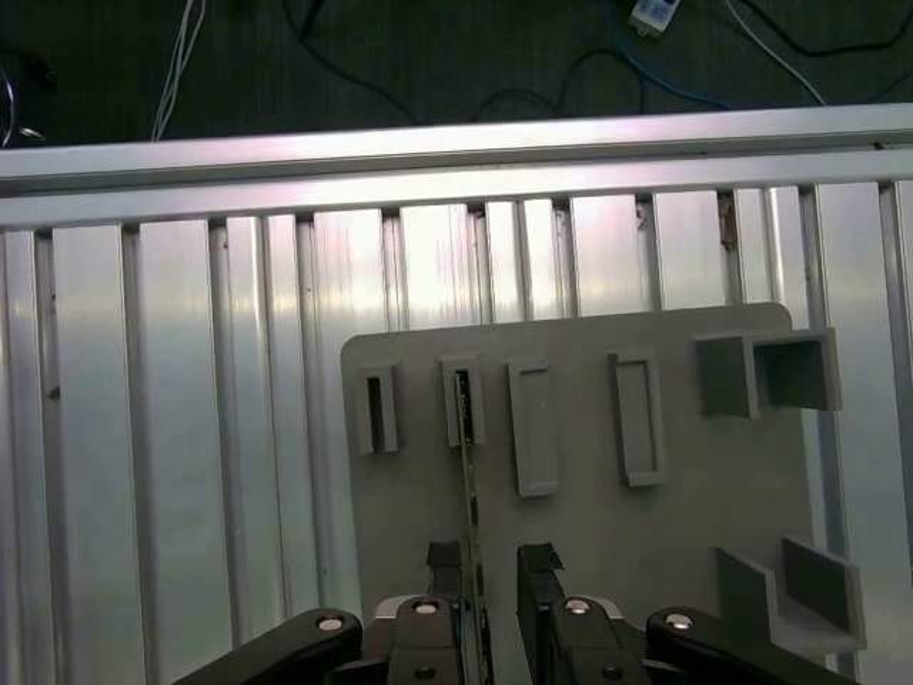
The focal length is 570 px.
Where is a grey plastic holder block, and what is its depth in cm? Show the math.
Position in the image: (638, 441)
Edge pixels: (632, 351), (642, 485)
Size in the image = sqrt((642 - 632)**2 + (485 - 351)**2) = 134 px
Real size ~ 5.8 cm
Depth = focal length * real size / size in the image = 570 * 5.8 / 134 = 24.7 cm
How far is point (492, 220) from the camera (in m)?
0.264
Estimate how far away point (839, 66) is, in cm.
114.0
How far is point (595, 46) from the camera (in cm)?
112.1
